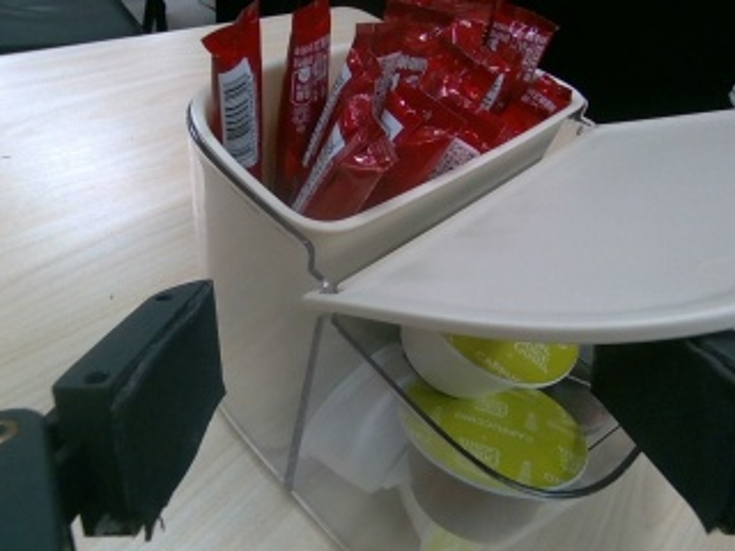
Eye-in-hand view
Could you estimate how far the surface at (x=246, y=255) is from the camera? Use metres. 0.138 m.
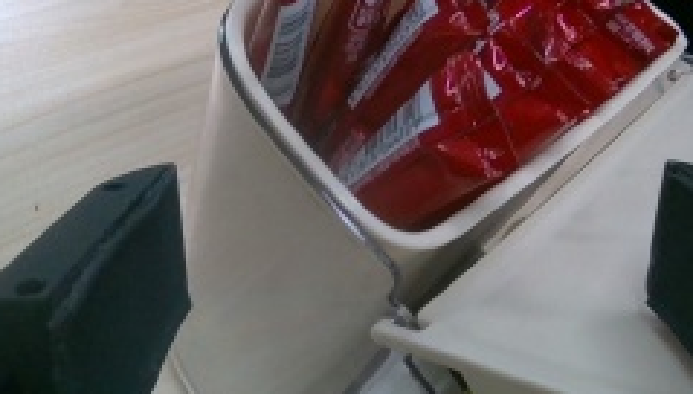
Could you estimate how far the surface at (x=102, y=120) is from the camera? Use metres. 0.277 m.
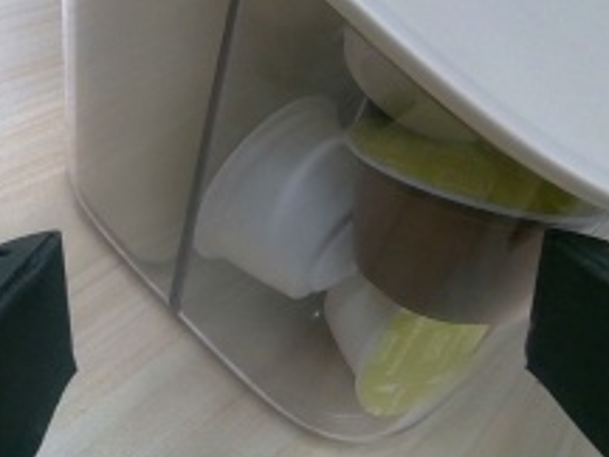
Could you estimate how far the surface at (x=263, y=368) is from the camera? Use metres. 0.179 m.
